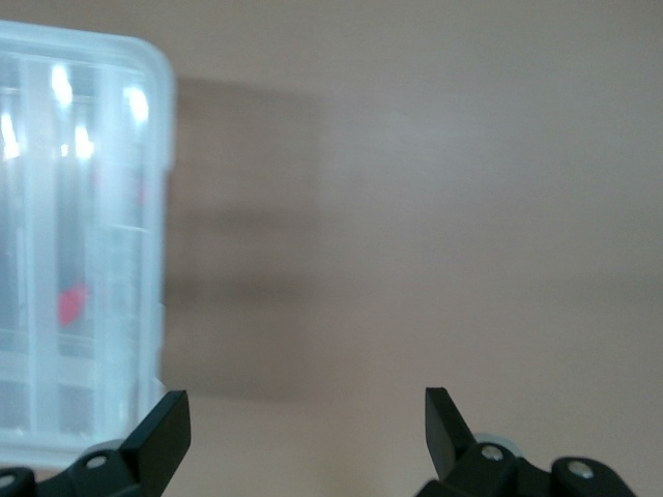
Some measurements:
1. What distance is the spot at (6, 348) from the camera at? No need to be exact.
Around 0.39 meters.
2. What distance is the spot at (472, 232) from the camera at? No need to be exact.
Around 0.52 meters.
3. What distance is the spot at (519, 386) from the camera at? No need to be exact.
Around 0.56 meters.
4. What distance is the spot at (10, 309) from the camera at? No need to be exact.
Around 0.39 meters.
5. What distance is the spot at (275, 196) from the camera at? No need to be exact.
Around 0.51 meters.
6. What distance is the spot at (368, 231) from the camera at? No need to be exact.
Around 0.52 meters.
